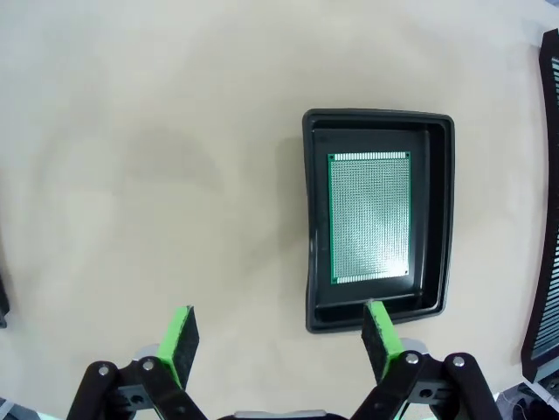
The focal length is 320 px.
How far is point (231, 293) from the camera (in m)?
0.287
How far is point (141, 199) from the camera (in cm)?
26.6
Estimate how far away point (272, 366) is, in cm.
30.4
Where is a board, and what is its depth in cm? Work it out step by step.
Position in the image: (370, 218)
Edge pixels: (368, 152), (372, 279)
Size in pixels = √((372 − 368)² + (279 − 152)²) = 127 px
Actual size ≈ 12.1 cm
Depth = focal length × actual size ÷ size in pixels = 320 × 12.1 ÷ 127 = 30.5 cm
